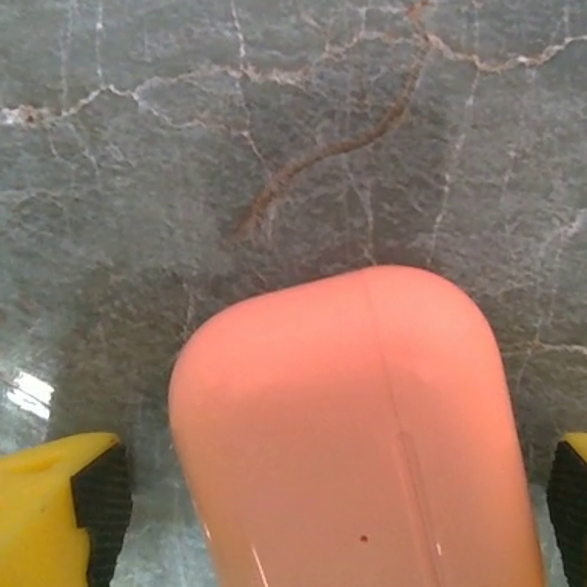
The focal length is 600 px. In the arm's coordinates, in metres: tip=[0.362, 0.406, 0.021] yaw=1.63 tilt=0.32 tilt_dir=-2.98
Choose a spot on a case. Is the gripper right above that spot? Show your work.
Case: at (353, 439)
Going straight down, the gripper lands at: (338, 460)
Offset right in the picture: about 0.002 m
Offset up in the picture: about 0.012 m
Picture right, in the arm's axes = (cos(yaw), sin(yaw)) = (cos(1.63), sin(1.63)) = (-0.059, 0.998)
Picture up, in the arm's axes = (-sin(yaw), cos(yaw)) = (-0.998, -0.059)
Move = offset right * picture right + offset up * picture up = 0.002 * (-0.059, 0.998) + 0.012 * (-0.998, -0.059) = (-0.012, 0.001) m
New position = tip + move = (0.362, 0.406) + (-0.012, 0.001) = (0.350, 0.407) m
Length of the move = sqrt((-0.012)^2 + 0.001^2) = 0.012 m
Lined up (within 0.02 m)? 0.012 < 0.02, so yes
